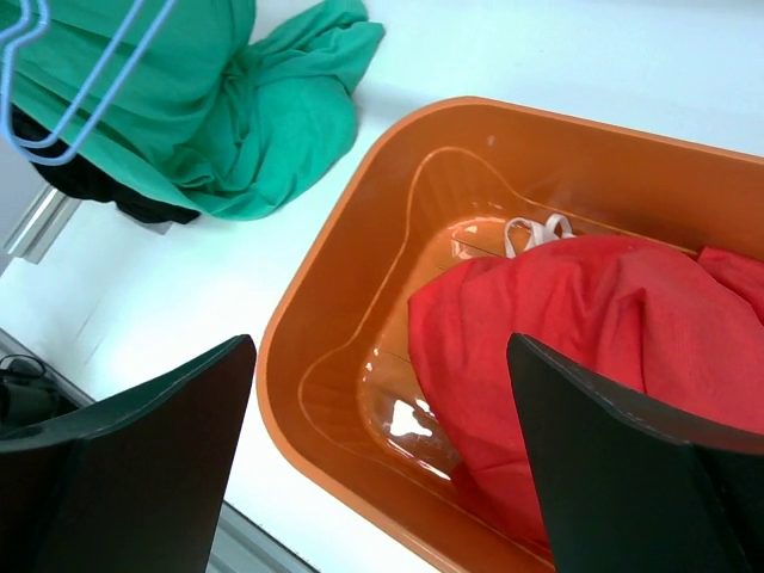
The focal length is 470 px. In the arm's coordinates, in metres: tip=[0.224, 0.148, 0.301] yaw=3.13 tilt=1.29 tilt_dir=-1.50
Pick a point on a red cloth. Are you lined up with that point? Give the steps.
Red cloth: at (661, 321)
Going straight down, the gripper lands at: (461, 420)
Error right in the picture: about 0.118 m
Error up in the picture: about 0.038 m
Picture right, in the arm's axes = (cos(yaw), sin(yaw)) = (cos(3.13), sin(3.13)) = (-1.000, 0.012)
Picture up, in the arm's axes = (-sin(yaw), cos(yaw)) = (-0.012, -1.000)
Move = error right * picture right + error up * picture up = 0.118 * (-1.000, 0.012) + 0.038 * (-0.012, -1.000) = (-0.118, -0.037) m
Goal = tip + move = (0.224, 0.148) + (-0.118, -0.037) = (0.106, 0.111) m
Distance to move = sqrt((-0.118)^2 + (-0.037)^2) = 0.124 m
Lined up (within 0.02 m)? 0.124 >= 0.02, so no
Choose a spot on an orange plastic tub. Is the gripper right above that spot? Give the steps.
Orange plastic tub: at (470, 164)
Going straight down, the gripper lands at: (461, 420)
Error right in the picture: about 0.023 m
Error up in the picture: about 0.201 m
Picture right, in the arm's axes = (cos(yaw), sin(yaw)) = (cos(3.13), sin(3.13)) = (-1.000, 0.012)
Picture up, in the arm's axes = (-sin(yaw), cos(yaw)) = (-0.012, -1.000)
Move = error right * picture right + error up * picture up = 0.023 * (-1.000, 0.012) + 0.201 * (-0.012, -1.000) = (-0.025, -0.201) m
Goal = tip + move = (0.224, 0.148) + (-0.025, -0.201) = (0.199, -0.053) m
Distance to move = sqrt((-0.025)^2 + (-0.201)^2) = 0.203 m
Lined up (within 0.02 m)? 0.203 >= 0.02, so no
